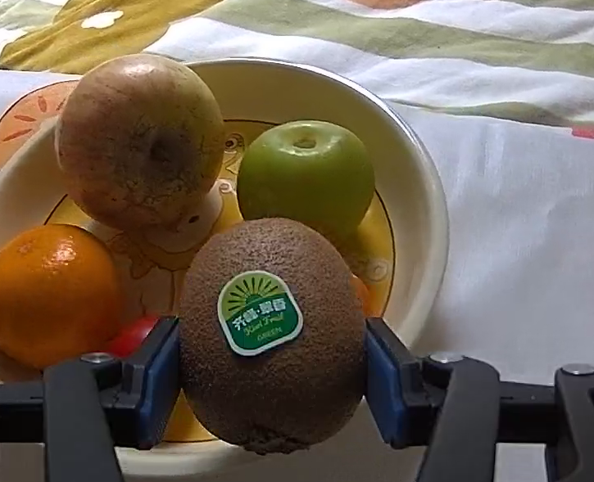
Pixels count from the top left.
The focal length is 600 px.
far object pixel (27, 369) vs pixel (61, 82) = pixel (61, 82)
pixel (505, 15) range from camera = 0.634 metres
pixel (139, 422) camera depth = 0.095 metres
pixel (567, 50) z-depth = 0.581 metres
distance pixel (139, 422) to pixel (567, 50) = 0.622 metres
